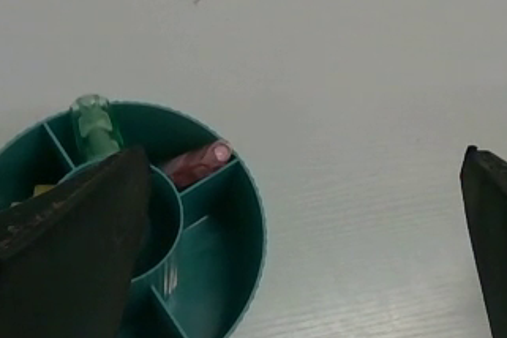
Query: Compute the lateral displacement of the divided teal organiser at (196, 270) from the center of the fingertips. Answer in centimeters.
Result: Left: 7.3 cm
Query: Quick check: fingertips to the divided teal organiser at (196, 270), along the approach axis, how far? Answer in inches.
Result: Approx. 2.8 in
